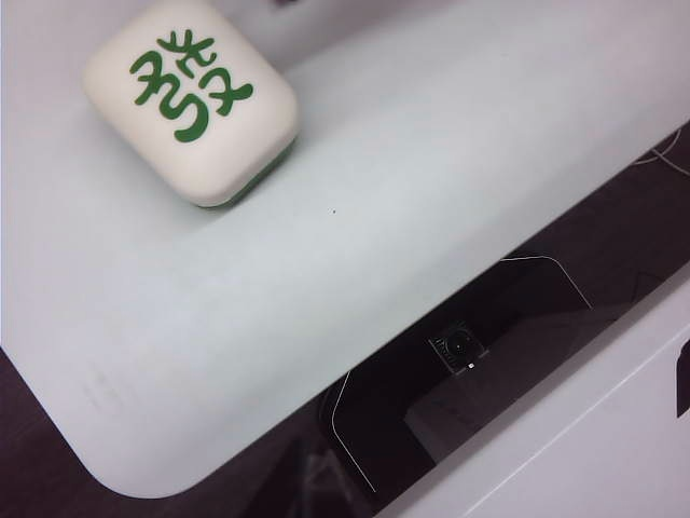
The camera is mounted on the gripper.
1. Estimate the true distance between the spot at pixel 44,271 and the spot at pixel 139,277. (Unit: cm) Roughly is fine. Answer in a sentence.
Measured point to point, the spot at pixel 44,271 and the spot at pixel 139,277 are 5 cm apart.
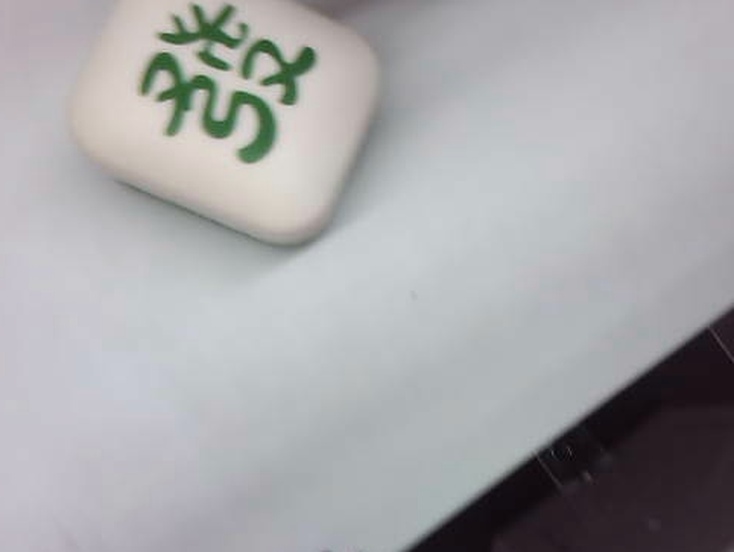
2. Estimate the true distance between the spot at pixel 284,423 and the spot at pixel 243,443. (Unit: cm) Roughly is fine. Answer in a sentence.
Measured point to point, the spot at pixel 284,423 and the spot at pixel 243,443 are 2 cm apart.
